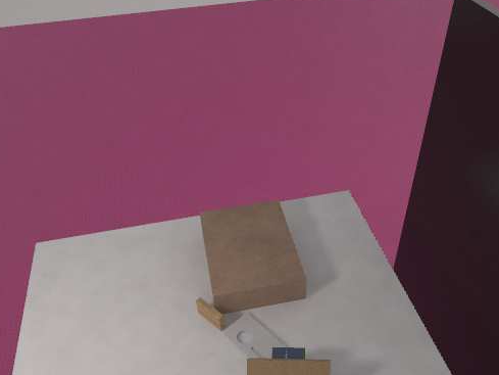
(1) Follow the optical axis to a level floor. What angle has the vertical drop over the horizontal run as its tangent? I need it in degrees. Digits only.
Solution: 38
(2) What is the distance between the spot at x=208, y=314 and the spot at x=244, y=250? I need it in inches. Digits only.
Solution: 6.0
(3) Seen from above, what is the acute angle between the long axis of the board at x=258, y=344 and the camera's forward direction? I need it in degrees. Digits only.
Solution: 39
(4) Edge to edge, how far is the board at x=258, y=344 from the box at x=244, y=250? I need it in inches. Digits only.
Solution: 0.5
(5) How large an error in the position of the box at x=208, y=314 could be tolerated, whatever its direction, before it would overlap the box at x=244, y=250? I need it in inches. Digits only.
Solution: 0.3
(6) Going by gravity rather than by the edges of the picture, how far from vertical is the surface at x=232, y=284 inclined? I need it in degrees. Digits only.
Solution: 90
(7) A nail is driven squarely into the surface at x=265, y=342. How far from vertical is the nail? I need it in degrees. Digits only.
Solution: 0
